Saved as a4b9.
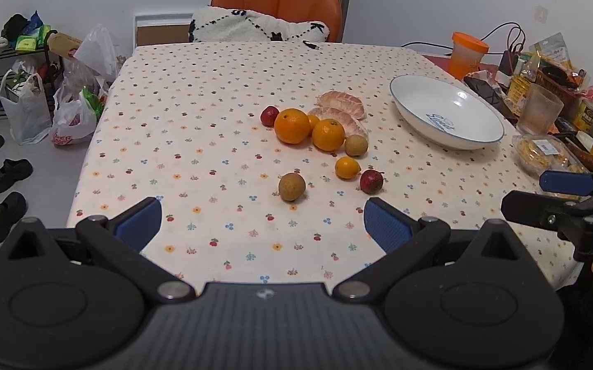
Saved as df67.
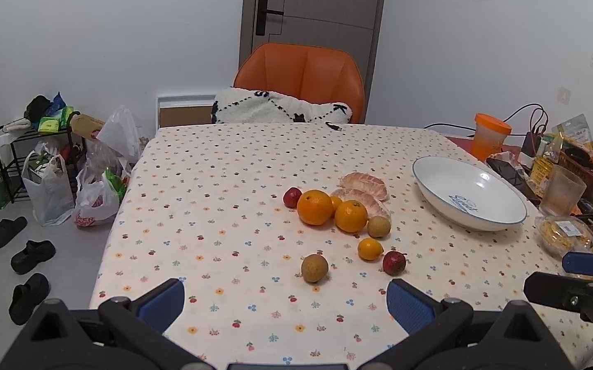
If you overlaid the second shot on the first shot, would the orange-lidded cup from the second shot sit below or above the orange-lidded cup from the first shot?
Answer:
below
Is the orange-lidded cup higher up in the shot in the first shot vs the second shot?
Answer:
yes
